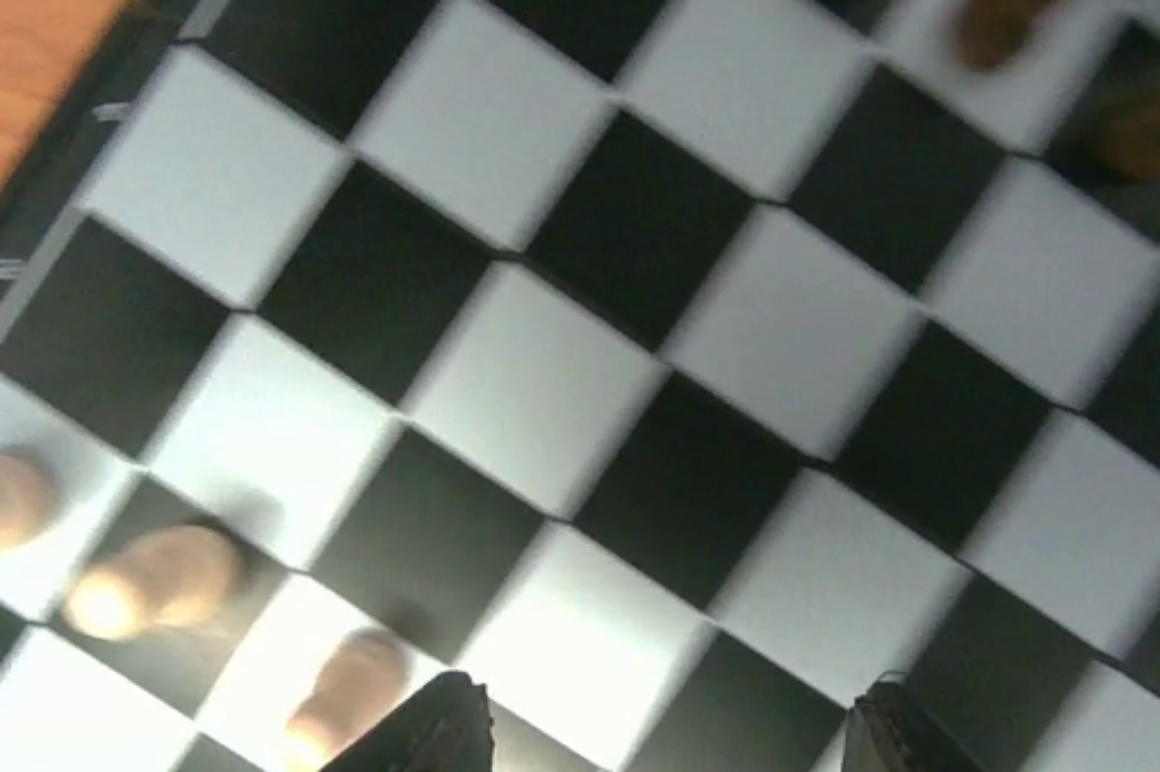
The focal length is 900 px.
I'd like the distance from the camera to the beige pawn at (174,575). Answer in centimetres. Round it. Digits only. 13
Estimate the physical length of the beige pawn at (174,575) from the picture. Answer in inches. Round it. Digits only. 1
